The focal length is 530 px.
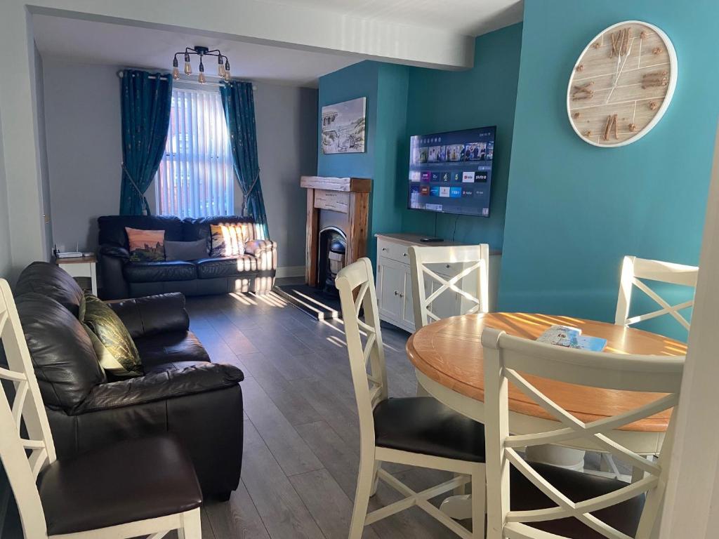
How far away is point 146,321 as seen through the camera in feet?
10.4

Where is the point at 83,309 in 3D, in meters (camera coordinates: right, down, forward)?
(-1.22, 0.18, 2.32)

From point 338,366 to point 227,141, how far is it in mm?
4102

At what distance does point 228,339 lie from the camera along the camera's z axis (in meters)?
4.46

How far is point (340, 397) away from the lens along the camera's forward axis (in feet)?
10.8

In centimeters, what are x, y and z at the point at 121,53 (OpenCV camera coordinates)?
(-249, -225, 548)

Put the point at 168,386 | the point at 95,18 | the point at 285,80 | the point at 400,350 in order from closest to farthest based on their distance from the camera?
the point at 168,386, the point at 95,18, the point at 400,350, the point at 285,80

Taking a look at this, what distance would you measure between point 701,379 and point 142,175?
262 inches

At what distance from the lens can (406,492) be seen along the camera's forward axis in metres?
1.99

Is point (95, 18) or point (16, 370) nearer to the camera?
point (16, 370)

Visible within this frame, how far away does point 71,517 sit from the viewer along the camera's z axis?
1356 millimetres

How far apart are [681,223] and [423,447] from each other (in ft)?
6.19

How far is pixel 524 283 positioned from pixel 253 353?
2.11 m

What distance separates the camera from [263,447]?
8.79ft

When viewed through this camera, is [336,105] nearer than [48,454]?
No

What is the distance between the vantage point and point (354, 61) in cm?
555

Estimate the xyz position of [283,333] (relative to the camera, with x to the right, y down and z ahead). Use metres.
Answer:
(-0.67, 0.57, 4.65)

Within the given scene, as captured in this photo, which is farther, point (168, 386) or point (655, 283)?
point (655, 283)

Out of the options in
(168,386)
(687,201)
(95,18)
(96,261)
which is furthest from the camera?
(96,261)

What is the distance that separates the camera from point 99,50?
534 centimetres

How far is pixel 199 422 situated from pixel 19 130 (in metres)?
2.32

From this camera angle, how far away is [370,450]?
182 cm

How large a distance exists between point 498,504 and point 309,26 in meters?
3.61
